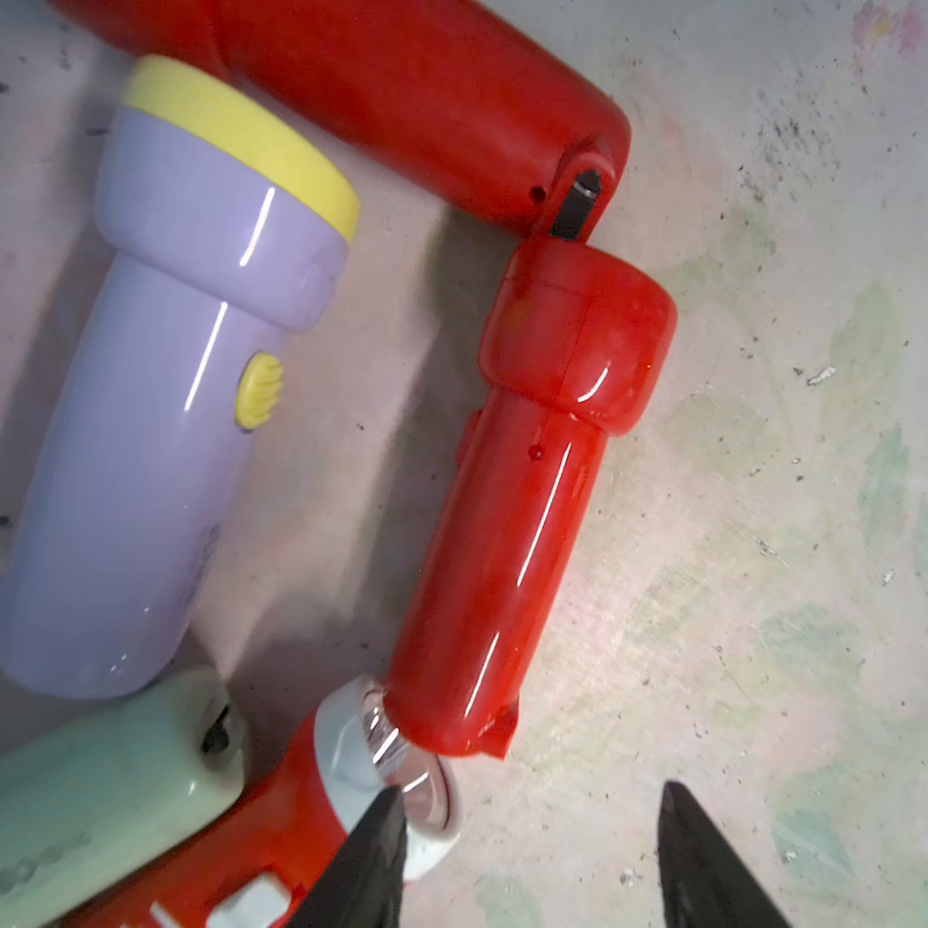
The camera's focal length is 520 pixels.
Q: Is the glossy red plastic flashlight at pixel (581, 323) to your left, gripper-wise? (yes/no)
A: no
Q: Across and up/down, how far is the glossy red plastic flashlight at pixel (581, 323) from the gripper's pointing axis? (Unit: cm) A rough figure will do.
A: 1 centimetre to the right / 7 centimetres up
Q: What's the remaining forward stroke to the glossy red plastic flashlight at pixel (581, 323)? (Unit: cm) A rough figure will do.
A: ~6 centimetres
